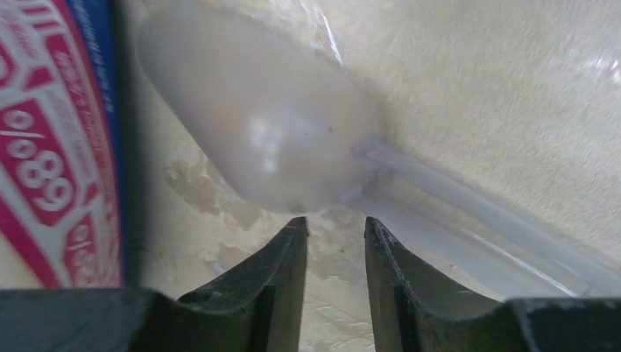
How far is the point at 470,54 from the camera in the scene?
0.127 m

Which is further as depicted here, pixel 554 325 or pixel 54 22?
pixel 54 22

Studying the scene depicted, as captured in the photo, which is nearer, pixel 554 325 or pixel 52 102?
pixel 554 325

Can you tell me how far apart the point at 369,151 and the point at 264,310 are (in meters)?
0.097

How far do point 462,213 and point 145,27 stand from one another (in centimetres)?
16.4

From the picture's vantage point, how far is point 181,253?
0.228m

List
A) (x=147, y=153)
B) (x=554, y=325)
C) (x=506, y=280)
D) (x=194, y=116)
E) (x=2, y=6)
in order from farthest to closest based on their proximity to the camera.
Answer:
(x=147, y=153)
(x=194, y=116)
(x=506, y=280)
(x=2, y=6)
(x=554, y=325)

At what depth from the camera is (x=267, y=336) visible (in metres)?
0.070

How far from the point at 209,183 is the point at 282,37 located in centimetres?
8.5

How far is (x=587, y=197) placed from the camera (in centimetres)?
12.6

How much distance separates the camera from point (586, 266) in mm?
134

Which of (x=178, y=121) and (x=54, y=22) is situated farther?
(x=178, y=121)

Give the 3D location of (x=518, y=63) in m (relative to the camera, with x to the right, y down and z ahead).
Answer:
(0.069, -0.038, 0.122)

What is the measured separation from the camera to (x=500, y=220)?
0.142 meters

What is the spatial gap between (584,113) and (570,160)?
0.017 m

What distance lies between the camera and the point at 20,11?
12.9 centimetres

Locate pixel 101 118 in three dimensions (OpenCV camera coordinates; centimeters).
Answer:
(-8.5, -2.3, 16.1)

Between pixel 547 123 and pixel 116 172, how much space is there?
7.03 inches

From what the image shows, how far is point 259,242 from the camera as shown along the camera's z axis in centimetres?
20.0

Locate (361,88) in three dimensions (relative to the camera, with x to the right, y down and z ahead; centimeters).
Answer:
(2.0, -3.4, 14.8)

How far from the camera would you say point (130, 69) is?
195mm

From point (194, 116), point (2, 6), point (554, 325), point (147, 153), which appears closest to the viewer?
point (554, 325)

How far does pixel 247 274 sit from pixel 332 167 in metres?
0.080
